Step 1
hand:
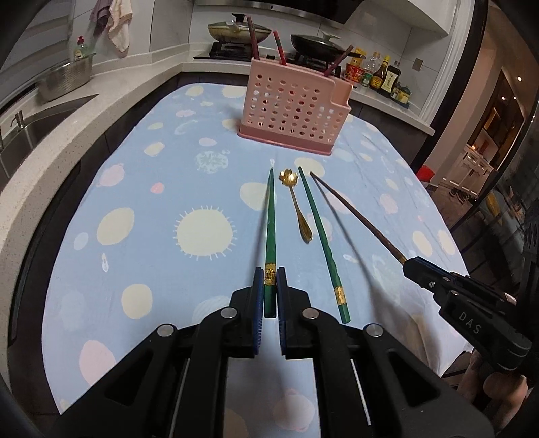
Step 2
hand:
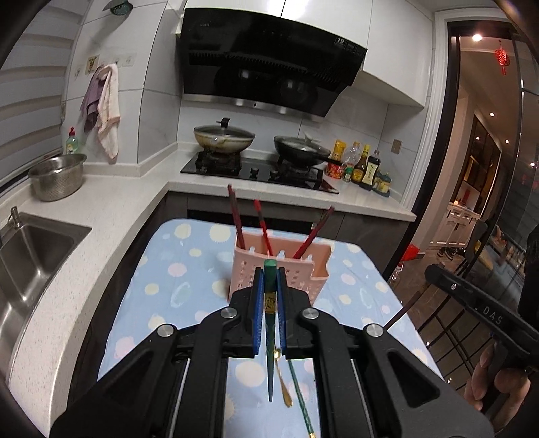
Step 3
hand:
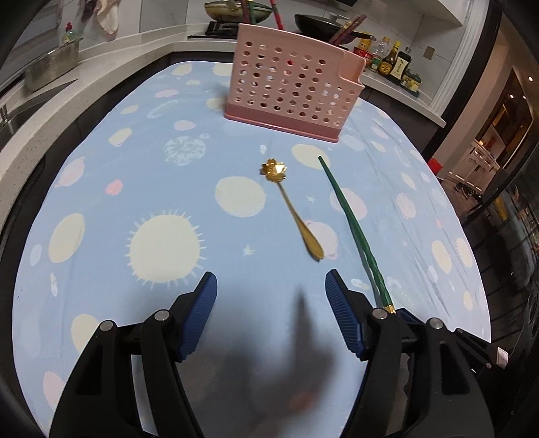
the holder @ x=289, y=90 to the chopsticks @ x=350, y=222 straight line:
19 centimetres.
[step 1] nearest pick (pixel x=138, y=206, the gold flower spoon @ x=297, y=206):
Pixel x=138, y=206.
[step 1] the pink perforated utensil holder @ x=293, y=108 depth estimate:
31 centimetres.
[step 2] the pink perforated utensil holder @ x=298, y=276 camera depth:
36 centimetres.
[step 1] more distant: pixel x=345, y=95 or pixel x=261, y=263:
Pixel x=345, y=95.
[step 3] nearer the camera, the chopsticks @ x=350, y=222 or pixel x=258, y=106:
The chopsticks @ x=350, y=222.
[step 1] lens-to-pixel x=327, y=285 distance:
21 centimetres.
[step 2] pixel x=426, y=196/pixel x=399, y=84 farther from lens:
Pixel x=426, y=196.
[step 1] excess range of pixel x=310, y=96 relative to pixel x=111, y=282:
14 centimetres.
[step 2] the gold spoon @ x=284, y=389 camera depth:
25 centimetres.
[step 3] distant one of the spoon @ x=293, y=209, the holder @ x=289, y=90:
The holder.
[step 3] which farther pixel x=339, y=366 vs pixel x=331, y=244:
Pixel x=331, y=244.
